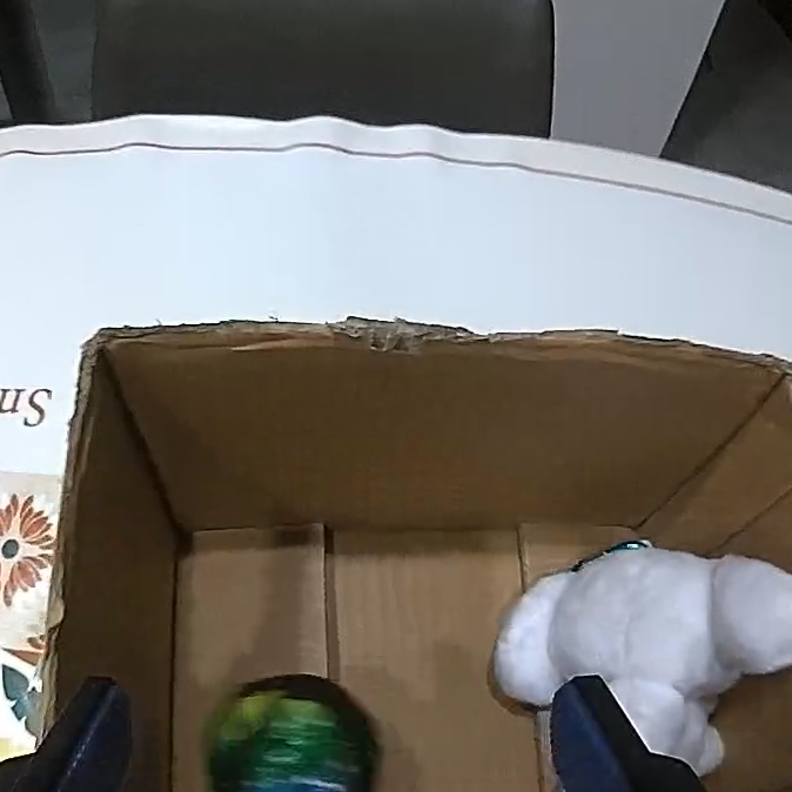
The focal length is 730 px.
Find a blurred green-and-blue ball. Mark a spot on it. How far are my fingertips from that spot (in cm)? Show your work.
Where the fingertips would meet: pixel (337, 676), depth ≈ 13.1 cm
Blurred green-and-blue ball: pixel (294, 754), depth ≈ 23.6 cm
Forward = object depth − fingertip depth = 23.6 − 13.1 = 10.5 cm
Right of the fingertips ≈ -1.5 cm
Down from the fingertips ≈ 5.7 cm
Straight-line distance = √(forward² + right² + down²) = √(10.5² + (-1.5)² + 5.7²) = 12.0 cm
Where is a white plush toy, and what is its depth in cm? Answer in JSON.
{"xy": [656, 632], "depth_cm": 22.9}
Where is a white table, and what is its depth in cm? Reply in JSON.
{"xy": [349, 233], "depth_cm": 43.5}
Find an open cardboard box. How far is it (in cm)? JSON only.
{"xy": [430, 396], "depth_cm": 23.2}
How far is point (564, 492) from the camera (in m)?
0.295
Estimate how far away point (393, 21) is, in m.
0.483
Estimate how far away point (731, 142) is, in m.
1.621
